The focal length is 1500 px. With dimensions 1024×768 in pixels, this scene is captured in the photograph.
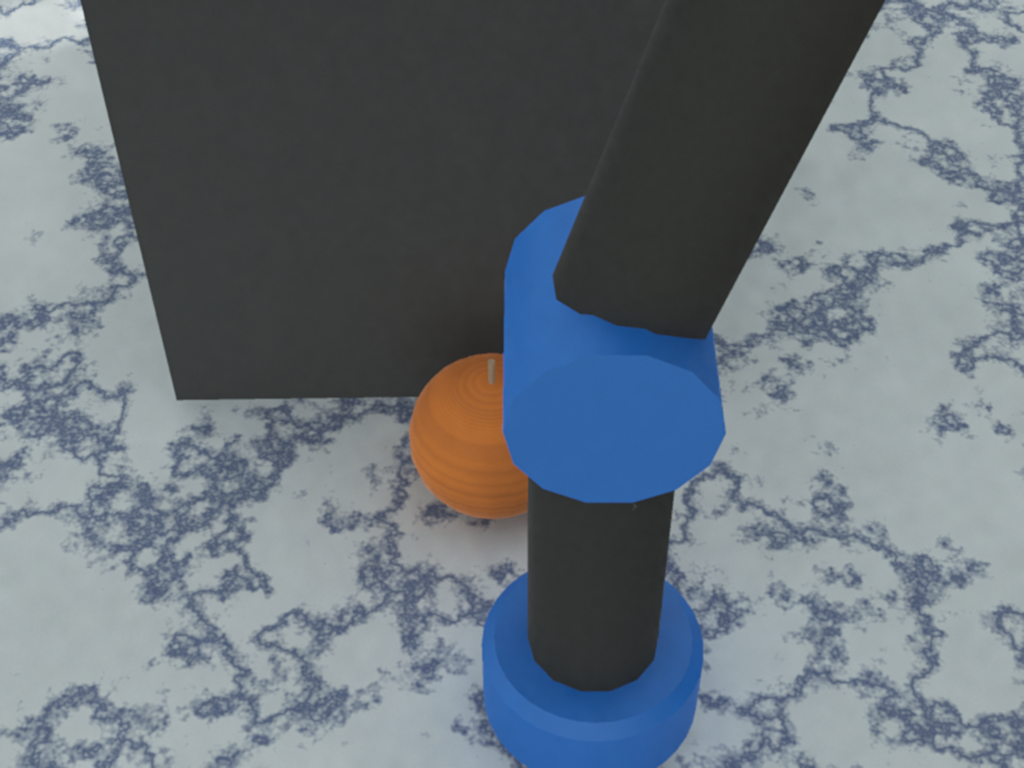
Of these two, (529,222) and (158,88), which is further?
(529,222)

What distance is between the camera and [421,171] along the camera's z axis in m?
0.518

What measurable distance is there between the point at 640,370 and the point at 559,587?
0.103 metres

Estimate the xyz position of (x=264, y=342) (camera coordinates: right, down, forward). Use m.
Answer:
(-0.095, -0.016, 0.576)

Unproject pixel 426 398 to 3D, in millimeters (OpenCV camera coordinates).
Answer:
(-30, 5, 533)

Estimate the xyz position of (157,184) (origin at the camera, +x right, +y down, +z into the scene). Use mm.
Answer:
(-123, -69, 521)

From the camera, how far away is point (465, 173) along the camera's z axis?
51.9 centimetres

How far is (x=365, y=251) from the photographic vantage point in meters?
0.544

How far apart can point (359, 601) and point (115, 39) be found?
8.15 inches

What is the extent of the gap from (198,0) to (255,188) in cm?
7.5

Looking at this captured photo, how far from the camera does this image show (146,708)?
0.499m

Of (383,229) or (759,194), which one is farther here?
(383,229)

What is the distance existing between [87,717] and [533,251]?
235 millimetres

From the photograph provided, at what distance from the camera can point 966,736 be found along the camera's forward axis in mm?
490

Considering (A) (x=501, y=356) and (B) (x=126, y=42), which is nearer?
(B) (x=126, y=42)

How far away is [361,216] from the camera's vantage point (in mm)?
532

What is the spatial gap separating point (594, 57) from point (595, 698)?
204mm

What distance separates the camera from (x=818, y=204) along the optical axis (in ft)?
2.238

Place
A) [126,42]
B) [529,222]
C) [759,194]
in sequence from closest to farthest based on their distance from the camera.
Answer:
[759,194] < [126,42] < [529,222]

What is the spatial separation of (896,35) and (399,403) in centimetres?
35.9

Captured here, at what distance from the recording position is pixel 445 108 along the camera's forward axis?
1.638 feet

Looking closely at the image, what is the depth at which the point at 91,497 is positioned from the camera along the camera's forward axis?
1.848 feet

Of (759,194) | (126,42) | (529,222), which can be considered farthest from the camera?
(529,222)
